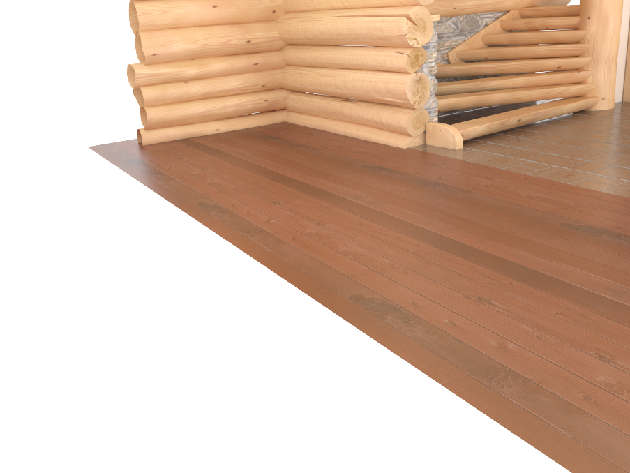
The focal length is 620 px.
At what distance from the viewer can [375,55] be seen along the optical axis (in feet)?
25.2

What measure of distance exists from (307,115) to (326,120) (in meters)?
0.63

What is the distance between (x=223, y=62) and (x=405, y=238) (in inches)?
223

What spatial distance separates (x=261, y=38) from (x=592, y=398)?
790 centimetres

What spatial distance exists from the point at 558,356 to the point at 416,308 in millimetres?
858

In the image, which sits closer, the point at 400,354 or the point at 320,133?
the point at 400,354

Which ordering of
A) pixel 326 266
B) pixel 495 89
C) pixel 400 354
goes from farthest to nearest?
pixel 495 89 → pixel 326 266 → pixel 400 354

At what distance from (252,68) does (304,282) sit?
20.5 ft

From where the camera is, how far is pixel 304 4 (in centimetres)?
897

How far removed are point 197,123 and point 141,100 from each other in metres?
0.85

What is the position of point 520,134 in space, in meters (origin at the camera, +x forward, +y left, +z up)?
(7.76, -2.58, 1.28)

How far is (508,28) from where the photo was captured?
31.0 ft

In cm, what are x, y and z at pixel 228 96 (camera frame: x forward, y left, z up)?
(952, 133, 215)

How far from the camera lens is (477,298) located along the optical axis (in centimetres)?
366

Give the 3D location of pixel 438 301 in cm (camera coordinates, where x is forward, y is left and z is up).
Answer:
(366, -73, -39)

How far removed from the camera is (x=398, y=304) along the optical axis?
12.0ft

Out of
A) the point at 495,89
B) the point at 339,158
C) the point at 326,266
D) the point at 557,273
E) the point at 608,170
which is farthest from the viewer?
the point at 495,89

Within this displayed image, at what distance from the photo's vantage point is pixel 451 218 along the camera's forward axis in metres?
5.03

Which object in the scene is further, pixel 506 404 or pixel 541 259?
pixel 541 259

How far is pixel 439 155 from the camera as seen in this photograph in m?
7.05

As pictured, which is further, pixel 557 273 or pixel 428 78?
pixel 428 78

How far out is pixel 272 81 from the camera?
976 centimetres

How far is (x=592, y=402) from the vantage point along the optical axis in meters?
2.66
